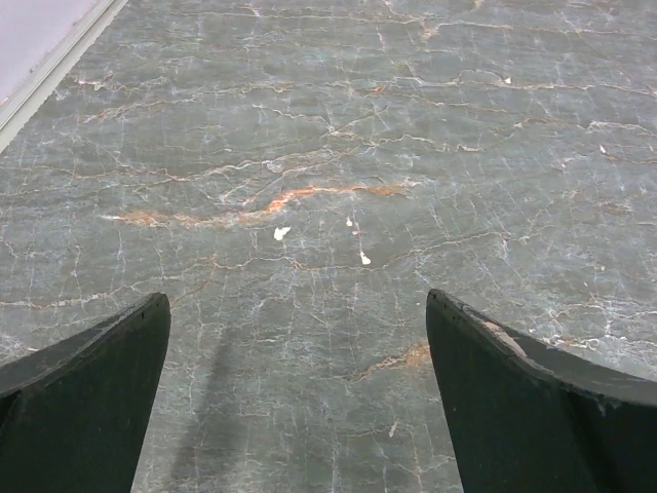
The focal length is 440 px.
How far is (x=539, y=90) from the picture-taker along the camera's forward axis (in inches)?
12.56

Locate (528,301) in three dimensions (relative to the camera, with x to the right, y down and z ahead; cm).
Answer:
(10.1, 2.8, 23.1)

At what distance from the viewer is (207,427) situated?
0.615 feet

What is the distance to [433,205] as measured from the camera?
259 millimetres

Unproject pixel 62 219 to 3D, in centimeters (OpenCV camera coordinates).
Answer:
(-14.9, -1.5, 23.8)

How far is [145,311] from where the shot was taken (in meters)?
0.126

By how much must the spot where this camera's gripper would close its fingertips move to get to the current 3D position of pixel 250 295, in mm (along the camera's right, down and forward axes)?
(-28, 5, 73)

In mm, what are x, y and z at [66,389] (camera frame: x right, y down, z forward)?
(-51, 28, 82)

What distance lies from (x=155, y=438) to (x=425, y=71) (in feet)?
0.945

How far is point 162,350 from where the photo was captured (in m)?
0.140

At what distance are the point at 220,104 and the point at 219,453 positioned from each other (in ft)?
0.704

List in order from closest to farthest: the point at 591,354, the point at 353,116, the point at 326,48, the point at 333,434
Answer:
1. the point at 333,434
2. the point at 591,354
3. the point at 353,116
4. the point at 326,48

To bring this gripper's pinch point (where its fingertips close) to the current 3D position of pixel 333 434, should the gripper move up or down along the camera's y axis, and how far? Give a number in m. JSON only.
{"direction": "down", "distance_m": 0.062}

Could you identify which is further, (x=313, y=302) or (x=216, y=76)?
(x=216, y=76)

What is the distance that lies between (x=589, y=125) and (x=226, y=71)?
9.84 inches

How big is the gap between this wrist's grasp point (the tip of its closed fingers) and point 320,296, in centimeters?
7.6

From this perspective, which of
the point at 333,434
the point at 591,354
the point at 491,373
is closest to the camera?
the point at 491,373

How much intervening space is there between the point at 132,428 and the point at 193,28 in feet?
1.031

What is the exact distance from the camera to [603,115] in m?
0.309

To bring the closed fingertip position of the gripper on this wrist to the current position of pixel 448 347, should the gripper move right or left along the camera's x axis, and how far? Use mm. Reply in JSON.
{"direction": "right", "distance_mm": 46}

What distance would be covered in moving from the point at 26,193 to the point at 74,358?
8.05 inches

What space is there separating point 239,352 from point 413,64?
0.242 metres

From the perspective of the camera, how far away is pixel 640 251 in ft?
0.825

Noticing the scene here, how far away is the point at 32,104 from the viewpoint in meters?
0.283

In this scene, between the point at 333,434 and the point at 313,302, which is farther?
the point at 313,302

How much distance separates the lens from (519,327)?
222 millimetres

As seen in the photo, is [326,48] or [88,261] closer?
[88,261]
